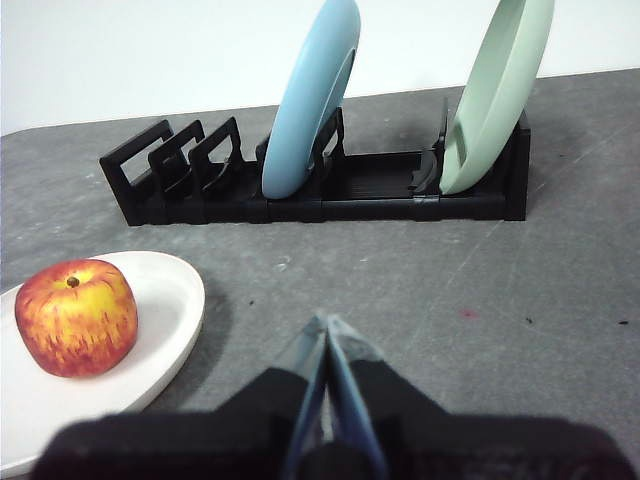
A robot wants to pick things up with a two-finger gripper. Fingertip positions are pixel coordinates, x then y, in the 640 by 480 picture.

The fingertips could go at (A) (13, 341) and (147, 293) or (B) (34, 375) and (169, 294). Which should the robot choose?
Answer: A

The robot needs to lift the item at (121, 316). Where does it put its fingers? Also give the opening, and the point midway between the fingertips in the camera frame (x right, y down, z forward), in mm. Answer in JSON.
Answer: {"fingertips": [[10, 355], [145, 282]], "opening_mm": 90, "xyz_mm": [-165, 53, 304]}

